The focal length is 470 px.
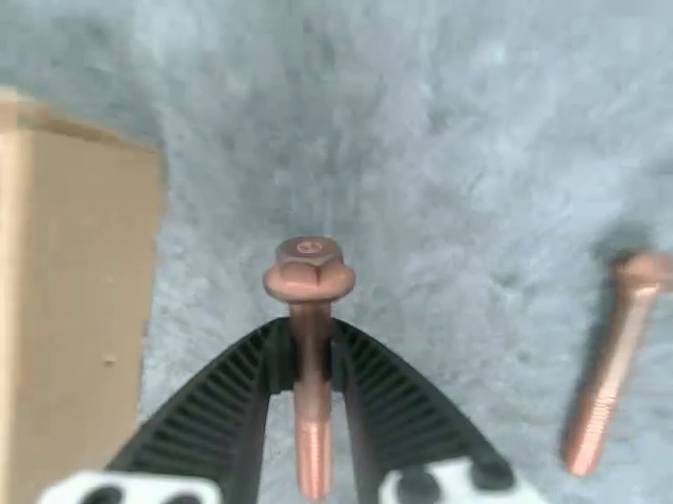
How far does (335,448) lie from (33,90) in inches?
6.53

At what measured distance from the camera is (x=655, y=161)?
0.481 feet

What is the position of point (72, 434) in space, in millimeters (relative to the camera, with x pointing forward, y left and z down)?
(139, 77, 53)

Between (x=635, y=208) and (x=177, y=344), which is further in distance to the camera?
(x=177, y=344)

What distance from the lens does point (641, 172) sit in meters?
0.148

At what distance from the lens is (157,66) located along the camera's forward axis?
0.526 feet

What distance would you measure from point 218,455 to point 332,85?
11.7 cm

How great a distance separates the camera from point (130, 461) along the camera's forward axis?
78 millimetres

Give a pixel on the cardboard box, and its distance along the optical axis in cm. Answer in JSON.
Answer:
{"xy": [74, 316], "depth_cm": 12.9}

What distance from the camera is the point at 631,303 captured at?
0.469 feet

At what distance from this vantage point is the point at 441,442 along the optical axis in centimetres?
8.2

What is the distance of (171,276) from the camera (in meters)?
0.170

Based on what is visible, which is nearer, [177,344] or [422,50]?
[422,50]

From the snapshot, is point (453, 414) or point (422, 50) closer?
point (453, 414)

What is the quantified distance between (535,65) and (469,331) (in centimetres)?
8.7

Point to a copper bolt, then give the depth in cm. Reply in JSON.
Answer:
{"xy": [307, 285], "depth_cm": 10.7}

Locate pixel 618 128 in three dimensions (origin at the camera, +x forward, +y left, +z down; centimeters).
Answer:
(14.7, -8.7, -3.8)

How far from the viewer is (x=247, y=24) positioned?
155 millimetres

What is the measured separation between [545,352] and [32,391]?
151 mm
